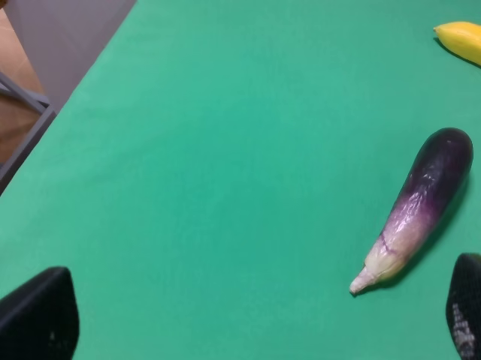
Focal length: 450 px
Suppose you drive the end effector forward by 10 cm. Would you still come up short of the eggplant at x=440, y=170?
yes

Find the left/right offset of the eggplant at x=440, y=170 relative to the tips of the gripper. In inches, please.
Estimate: 5.9 in right.

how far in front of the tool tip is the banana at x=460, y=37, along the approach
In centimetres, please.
About 38.6 cm, forward only.

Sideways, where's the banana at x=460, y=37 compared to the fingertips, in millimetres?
219 mm right or so.

